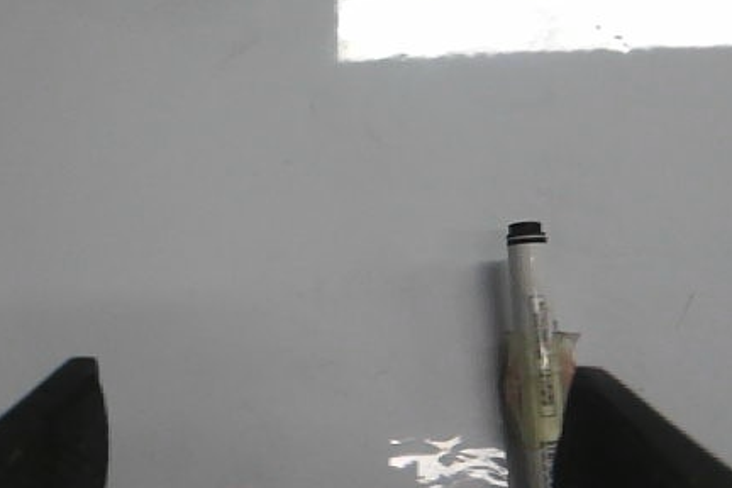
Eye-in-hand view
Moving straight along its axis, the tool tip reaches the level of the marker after 0.177 m.
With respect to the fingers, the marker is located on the right.
